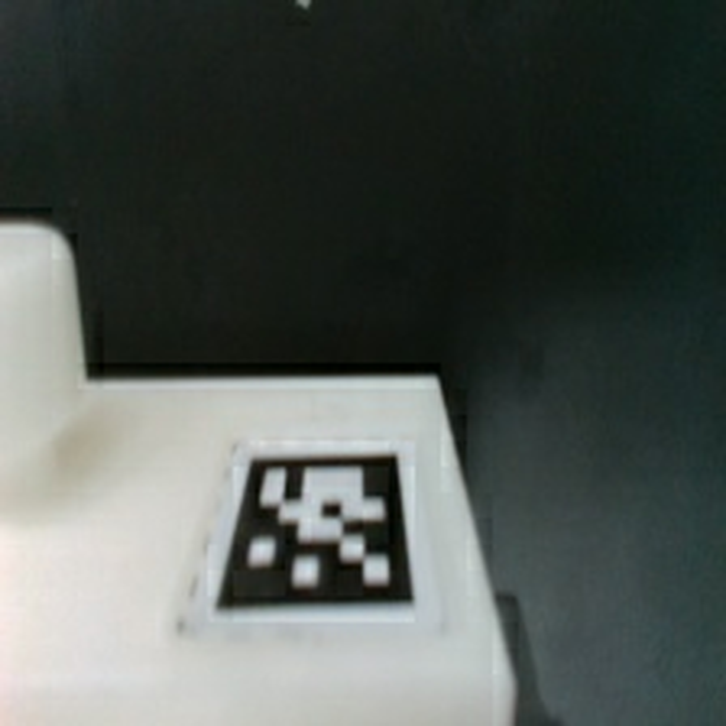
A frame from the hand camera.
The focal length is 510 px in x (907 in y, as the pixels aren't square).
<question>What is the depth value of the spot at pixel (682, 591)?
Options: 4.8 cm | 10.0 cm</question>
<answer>10.0 cm</answer>
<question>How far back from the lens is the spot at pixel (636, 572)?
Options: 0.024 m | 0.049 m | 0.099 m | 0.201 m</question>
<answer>0.099 m</answer>
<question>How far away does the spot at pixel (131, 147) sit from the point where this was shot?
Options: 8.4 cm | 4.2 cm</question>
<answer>8.4 cm</answer>
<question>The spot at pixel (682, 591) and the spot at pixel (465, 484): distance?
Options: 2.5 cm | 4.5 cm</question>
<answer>4.5 cm</answer>
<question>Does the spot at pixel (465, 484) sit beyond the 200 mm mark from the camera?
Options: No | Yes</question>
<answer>No</answer>
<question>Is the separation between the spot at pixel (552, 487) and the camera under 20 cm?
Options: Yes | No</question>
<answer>Yes</answer>
